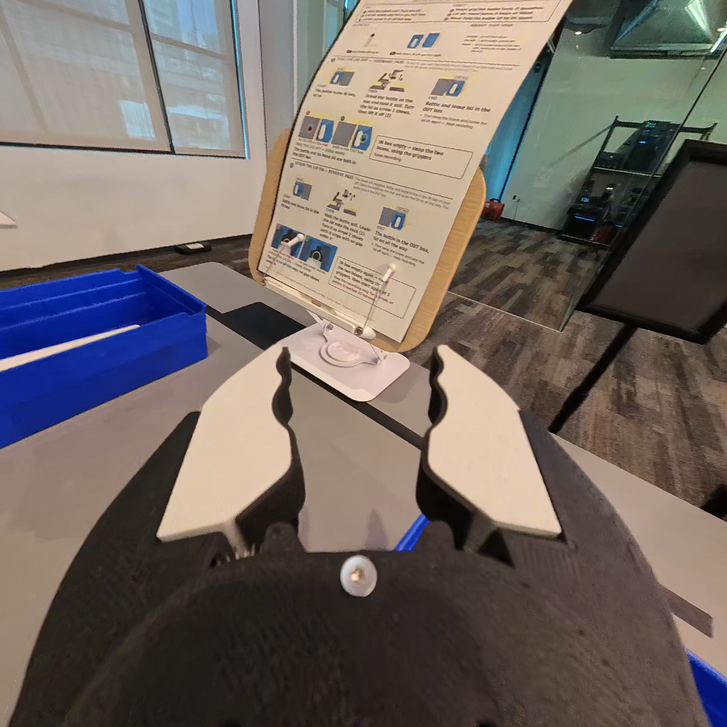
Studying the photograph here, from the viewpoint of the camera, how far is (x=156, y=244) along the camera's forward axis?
2.705 m

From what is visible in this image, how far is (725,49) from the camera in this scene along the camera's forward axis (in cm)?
382.4

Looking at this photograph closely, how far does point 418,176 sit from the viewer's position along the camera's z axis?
0.355m

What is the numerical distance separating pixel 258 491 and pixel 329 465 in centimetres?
34.3

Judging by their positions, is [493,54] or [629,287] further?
[629,287]

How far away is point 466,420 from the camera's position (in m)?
0.088

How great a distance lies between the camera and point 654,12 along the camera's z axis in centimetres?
382.9

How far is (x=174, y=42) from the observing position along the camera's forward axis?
7.571 feet

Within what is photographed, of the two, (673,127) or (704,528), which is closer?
(704,528)

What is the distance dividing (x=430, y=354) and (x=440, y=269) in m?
1.637

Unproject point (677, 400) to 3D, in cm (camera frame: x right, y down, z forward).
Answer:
(194.3, 23.0, 188.5)

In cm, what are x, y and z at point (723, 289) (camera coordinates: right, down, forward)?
(67.4, -13.8, 57.2)

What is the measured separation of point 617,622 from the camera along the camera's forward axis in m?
0.048

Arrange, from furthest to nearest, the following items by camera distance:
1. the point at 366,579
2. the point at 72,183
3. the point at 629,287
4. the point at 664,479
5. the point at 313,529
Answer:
the point at 72,183
the point at 664,479
the point at 629,287
the point at 313,529
the point at 366,579

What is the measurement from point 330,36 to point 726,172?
13.923 feet

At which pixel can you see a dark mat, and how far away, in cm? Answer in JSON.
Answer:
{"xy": [261, 324], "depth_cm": 63.8}

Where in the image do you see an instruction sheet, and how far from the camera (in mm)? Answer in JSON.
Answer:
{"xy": [393, 177], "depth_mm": 371}

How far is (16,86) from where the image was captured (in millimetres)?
1833

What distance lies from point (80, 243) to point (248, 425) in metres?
3.185
